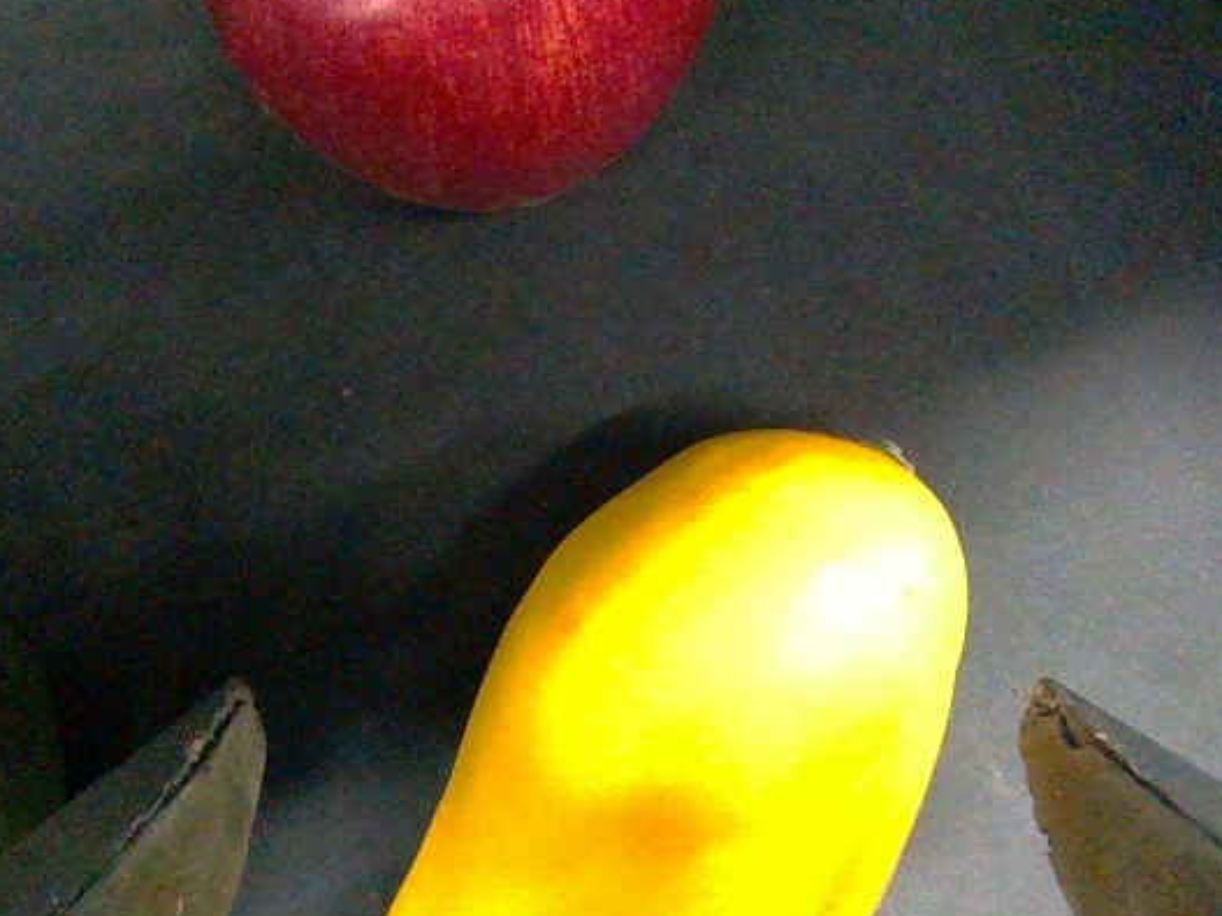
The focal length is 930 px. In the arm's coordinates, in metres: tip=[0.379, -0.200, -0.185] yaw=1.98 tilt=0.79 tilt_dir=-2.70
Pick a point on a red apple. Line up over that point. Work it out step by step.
Red apple: at (460, 45)
Where the gripper would land: (616, 706)
Offset right in the picture ≈ -0.021 m
Offset up in the picture ≈ 0.085 m
Picture right, in the arm's axes = (cos(yaw), sin(yaw)) = (cos(1.98), sin(1.98)) = (-0.398, 0.917)
Picture up, in the arm's axes = (-sin(yaw), cos(yaw)) = (-0.917, -0.398)
Move = offset right × picture right + offset up × picture up = -0.021 × (-0.398, 0.917) + 0.085 × (-0.917, -0.398) = (-0.070, -0.053) m
Target = tip + move = (0.379, -0.200) + (-0.070, -0.053) = (0.309, -0.253) m
Distance to move = √((-0.070)² + (-0.053)²) = 0.088 m
Lined up already (within 0.02 m)? 0.088 ≥ 0.02, so no
